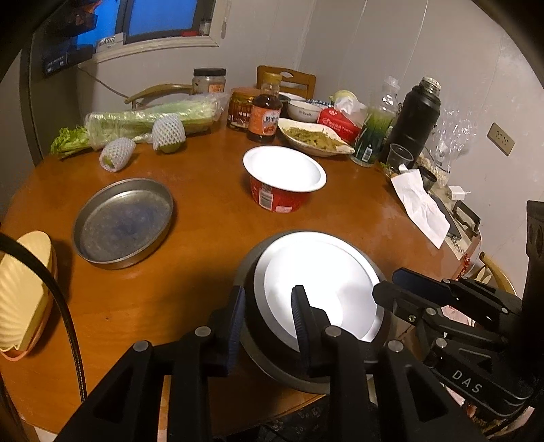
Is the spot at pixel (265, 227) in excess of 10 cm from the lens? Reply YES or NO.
YES
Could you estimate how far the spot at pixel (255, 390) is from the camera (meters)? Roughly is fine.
approx. 0.14 m
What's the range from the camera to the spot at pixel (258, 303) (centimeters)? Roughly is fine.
approx. 13 cm
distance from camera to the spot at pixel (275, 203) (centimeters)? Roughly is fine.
approx. 26 cm
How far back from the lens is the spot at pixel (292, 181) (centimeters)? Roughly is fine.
approx. 30 cm
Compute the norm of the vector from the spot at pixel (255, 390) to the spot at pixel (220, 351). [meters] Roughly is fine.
approx. 0.10 m
